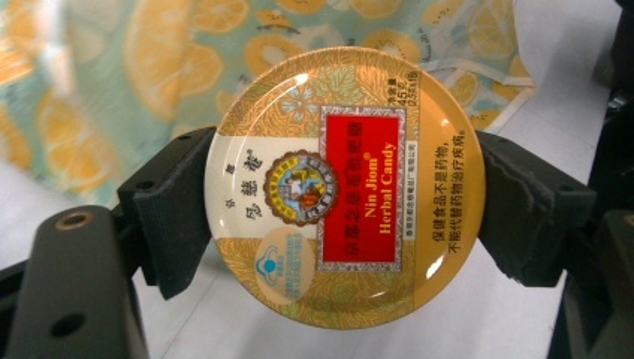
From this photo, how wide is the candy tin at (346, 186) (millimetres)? Approximately 64 mm
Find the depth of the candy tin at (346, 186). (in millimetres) Approximately 73 mm
